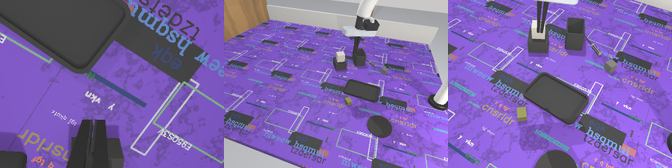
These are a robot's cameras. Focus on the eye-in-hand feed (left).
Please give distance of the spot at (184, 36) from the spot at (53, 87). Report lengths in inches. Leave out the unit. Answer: 8
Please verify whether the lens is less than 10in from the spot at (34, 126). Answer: No
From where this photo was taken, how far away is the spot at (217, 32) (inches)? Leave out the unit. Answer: 14
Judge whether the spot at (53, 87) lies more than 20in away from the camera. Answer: No
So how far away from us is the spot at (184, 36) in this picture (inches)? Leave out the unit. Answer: 14
